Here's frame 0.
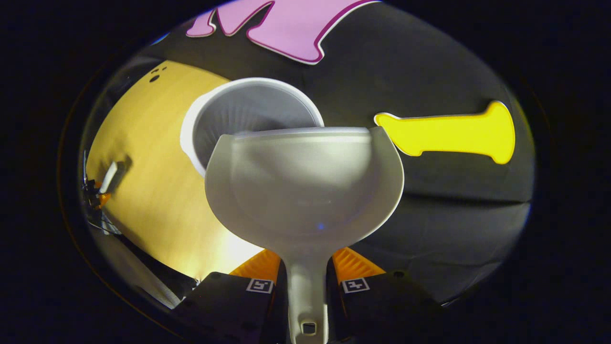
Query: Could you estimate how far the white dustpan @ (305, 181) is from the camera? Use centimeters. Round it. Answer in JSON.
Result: {"answer_cm": 18}
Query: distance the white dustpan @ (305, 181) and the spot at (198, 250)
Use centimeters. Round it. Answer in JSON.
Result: {"answer_cm": 45}
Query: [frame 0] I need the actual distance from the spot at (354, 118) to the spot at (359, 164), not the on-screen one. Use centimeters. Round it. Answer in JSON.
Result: {"answer_cm": 18}
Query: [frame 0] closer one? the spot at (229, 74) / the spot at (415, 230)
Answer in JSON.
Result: {"answer": "spot at (229, 74)"}
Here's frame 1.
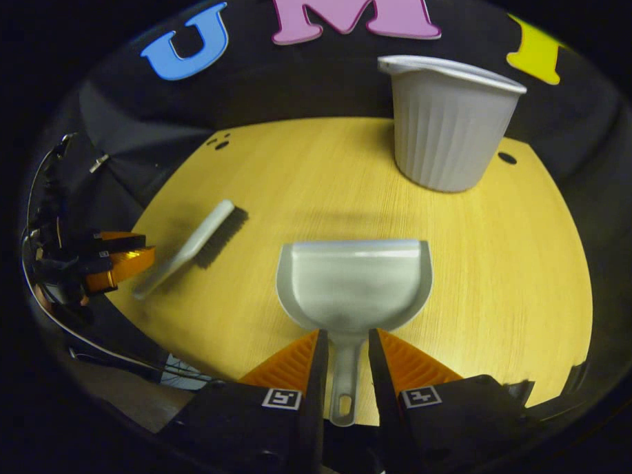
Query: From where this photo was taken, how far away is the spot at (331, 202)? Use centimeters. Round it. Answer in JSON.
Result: {"answer_cm": 38}
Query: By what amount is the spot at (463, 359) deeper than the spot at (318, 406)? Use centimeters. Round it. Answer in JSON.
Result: {"answer_cm": 12}
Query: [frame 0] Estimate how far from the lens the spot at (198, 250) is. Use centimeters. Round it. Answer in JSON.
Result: {"answer_cm": 34}
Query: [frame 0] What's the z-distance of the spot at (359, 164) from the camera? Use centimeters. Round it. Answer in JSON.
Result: {"answer_cm": 18}
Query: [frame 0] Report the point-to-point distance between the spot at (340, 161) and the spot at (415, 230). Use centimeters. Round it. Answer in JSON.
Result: {"answer_cm": 57}
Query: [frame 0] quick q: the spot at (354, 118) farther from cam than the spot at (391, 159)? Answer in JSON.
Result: {"answer": true}
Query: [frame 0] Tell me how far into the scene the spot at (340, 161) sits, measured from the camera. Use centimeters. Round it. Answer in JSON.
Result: {"answer_cm": 18}
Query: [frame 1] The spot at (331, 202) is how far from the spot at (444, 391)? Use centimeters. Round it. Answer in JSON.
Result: {"answer_cm": 35}
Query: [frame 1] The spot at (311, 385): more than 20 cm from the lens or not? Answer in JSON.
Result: {"answer": false}
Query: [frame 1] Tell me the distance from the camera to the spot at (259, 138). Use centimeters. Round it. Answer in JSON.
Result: {"answer_cm": 57}
